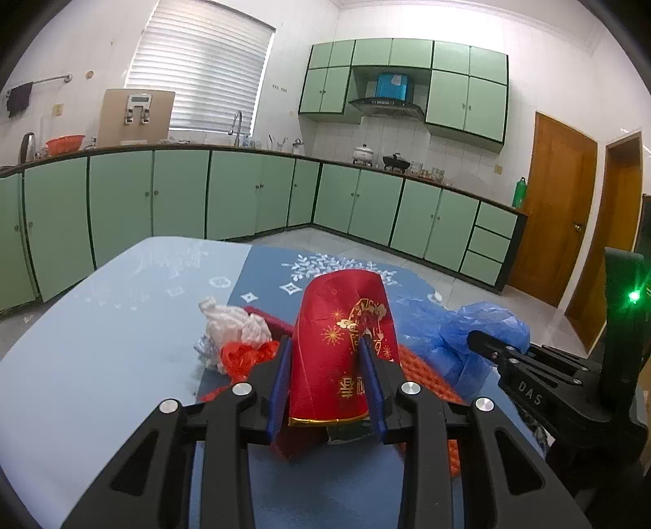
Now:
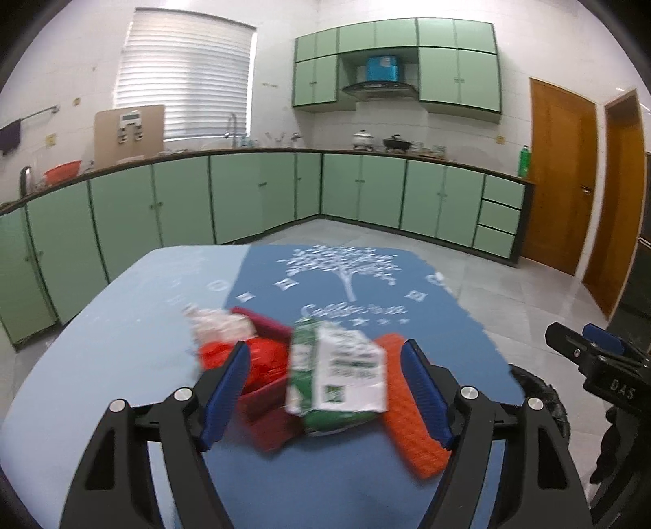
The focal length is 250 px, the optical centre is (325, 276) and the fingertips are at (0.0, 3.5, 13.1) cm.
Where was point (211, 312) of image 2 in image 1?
[228, 309]
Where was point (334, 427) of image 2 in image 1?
[352, 436]
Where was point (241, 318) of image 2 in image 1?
[259, 319]
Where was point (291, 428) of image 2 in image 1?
[310, 436]
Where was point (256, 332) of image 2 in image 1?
[271, 335]
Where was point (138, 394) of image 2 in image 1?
[146, 389]
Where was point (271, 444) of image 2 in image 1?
[290, 453]
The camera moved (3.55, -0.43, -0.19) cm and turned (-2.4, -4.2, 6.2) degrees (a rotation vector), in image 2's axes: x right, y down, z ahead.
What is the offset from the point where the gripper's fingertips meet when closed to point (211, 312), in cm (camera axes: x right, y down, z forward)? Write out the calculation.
In image 1: (228, 309)
Lens distortion: too large to triangulate
Depth ≈ 18.0 cm
Right of the camera ≈ -9.0 cm
Down from the camera ≈ 2.8 cm
Offset = (right, down, depth) - fingertips = (-9.0, 2.8, 18.0) - (0.0, 3.5, 13.1) = (-9.0, -0.7, 4.9) cm
Between the fingers? no
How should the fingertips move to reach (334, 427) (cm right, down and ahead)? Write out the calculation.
In image 1: (352, 436)
Lens distortion: too large to triangulate
Depth ≈ 14.7 cm
Right of the camera ≈ 0.6 cm
Down from the camera ≈ 10.2 cm
Offset = (right, down, depth) - fingertips = (0.6, 10.2, 14.7) - (0.0, 3.5, 13.1) = (0.6, 6.7, 1.6) cm
Between the fingers? no
